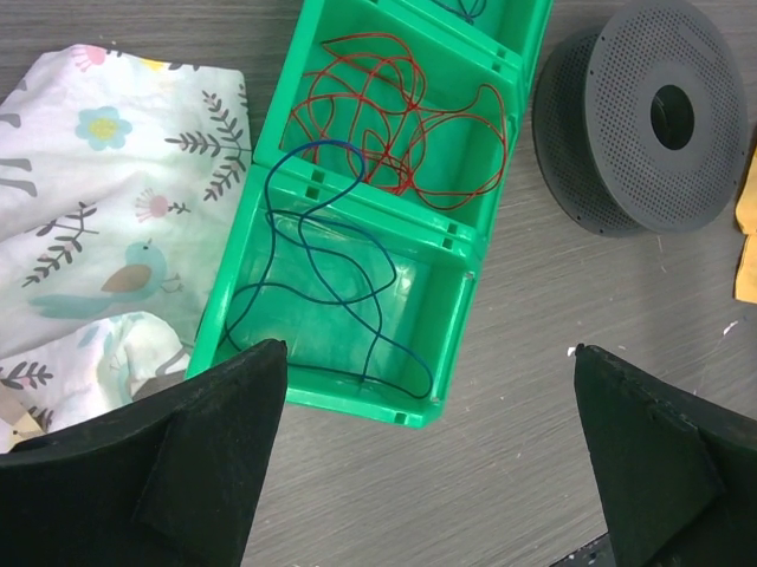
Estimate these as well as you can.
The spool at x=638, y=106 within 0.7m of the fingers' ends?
Yes.

